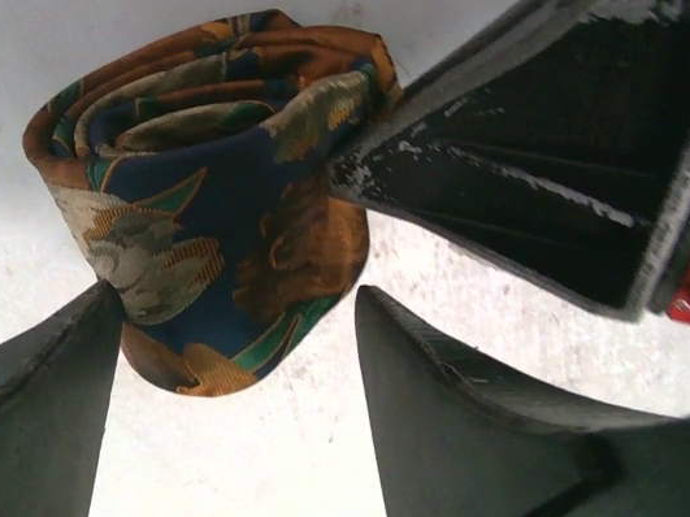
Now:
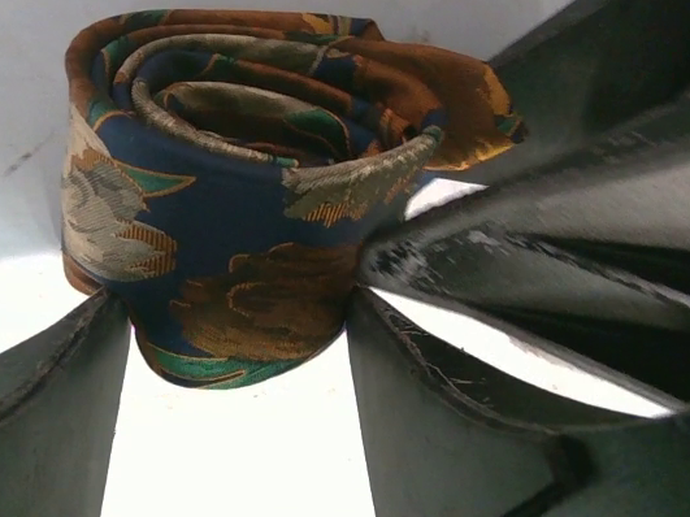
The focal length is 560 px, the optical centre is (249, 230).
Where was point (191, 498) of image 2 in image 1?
[171, 463]
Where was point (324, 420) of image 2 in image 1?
[297, 398]
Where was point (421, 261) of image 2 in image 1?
moved
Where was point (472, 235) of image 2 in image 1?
moved
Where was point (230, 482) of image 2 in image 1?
[208, 452]
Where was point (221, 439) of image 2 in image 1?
[193, 410]
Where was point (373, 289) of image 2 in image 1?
moved
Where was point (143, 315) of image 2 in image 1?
moved
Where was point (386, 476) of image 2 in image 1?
on the gripper
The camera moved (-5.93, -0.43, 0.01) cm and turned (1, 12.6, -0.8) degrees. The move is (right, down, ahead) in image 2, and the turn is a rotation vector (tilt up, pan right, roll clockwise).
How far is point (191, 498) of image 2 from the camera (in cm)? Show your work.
Match in image 1: (171, 463)
Lens distortion: small
Without the rotation = (171, 463) rotated by (-1, -12.6, 0.8) degrees = (34, 487)
Parallax in x = 34 − 191 = -157 px
Pixels from centre = 34 − 249 = -215 px
Depth = (focal length × move right − pixels from centre × move ahead) / parallax = (560 × (-5.93) − (-215) × 0.01) / (-157) = (-3320.8 − (-2.15)) / (-157) = -3318.65 / (-157) = 21.1 cm
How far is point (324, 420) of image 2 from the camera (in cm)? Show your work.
Match in image 1: (297, 398)
Lens distortion: small
Without the rotation = (297, 398) rotated by (-1, -12.6, 0.8) degrees = (171, 410)
Parallax in x = 171 − 324 = -153 px
Pixels from centre = 171 − 249 = -78 px
Depth = (focal length × move right − pixels from centre × move ahead) / parallax = (560 × (-5.93) − (-78) × 0.01) / (-153) = (-3320.8 − (-0.78)) / (-153) = -3320.02 / (-153) = 21.7 cm
